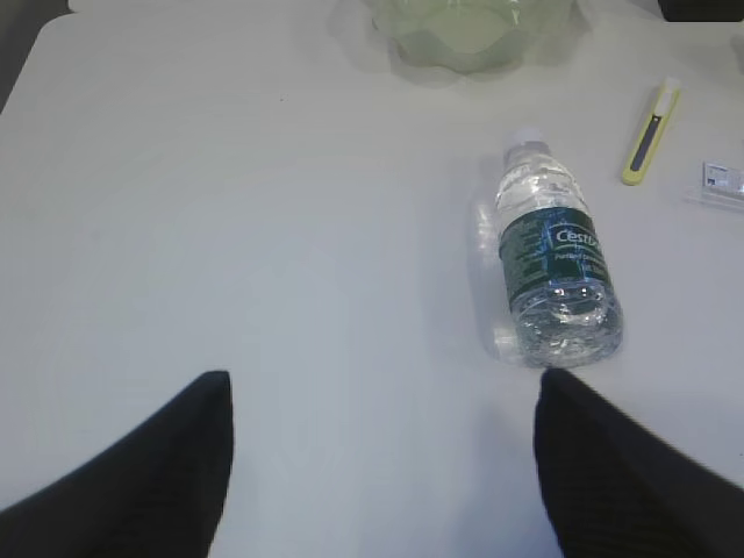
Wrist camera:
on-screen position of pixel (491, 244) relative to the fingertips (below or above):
above
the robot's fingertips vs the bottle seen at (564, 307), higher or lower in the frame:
lower
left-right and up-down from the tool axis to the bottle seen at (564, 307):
right by 10.4 centimeters, down by 6.5 centimeters
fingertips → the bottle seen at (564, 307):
22.9 centimeters
